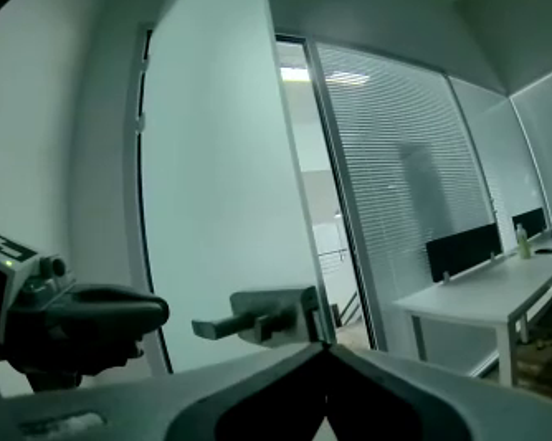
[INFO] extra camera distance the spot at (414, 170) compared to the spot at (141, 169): 30 cm.
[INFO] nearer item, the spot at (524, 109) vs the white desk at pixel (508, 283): The white desk at pixel (508, 283).
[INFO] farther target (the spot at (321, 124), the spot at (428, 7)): The spot at (428, 7).
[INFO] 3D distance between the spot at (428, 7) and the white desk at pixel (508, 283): 264 cm.
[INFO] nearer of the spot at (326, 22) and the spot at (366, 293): The spot at (366, 293).
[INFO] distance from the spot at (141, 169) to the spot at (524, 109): 331 cm.
